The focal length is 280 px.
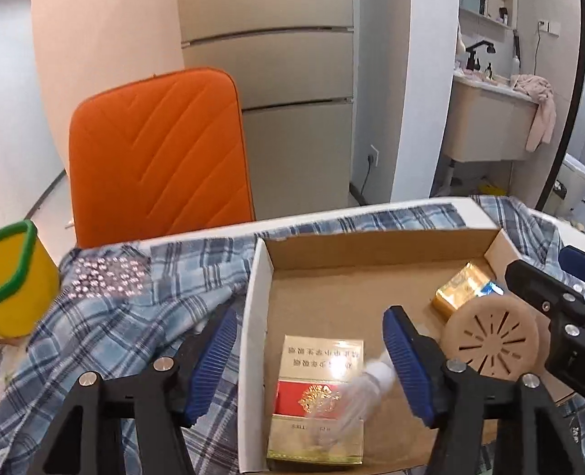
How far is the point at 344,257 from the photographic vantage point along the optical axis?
0.248 meters

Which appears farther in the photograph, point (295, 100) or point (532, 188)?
point (532, 188)

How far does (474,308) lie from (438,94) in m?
1.072

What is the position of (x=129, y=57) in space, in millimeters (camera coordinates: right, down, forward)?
(-767, -825, 924)

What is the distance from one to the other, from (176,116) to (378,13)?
3.601 feet

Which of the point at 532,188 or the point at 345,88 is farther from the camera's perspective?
the point at 532,188

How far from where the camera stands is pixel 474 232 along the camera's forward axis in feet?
0.746

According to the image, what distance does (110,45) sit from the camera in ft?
2.793

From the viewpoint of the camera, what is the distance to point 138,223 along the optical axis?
1.350 feet

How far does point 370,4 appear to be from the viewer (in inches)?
35.14

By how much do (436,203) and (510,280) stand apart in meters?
0.244

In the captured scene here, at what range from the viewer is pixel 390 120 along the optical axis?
1058 mm

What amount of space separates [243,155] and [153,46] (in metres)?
1.120

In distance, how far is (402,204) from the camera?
1.135 feet

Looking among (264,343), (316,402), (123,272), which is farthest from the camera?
(123,272)

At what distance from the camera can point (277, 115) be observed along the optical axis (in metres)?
0.809

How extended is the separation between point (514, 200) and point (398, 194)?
931 mm

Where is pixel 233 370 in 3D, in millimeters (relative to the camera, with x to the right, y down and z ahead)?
(-46, 100, 190)

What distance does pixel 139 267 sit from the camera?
0.872 ft

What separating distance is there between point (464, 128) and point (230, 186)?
119.8 cm

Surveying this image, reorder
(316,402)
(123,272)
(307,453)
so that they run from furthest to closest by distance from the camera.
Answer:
(123,272) > (316,402) > (307,453)

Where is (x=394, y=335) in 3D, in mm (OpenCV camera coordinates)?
(41, 39, 101)

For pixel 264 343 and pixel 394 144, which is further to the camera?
pixel 394 144
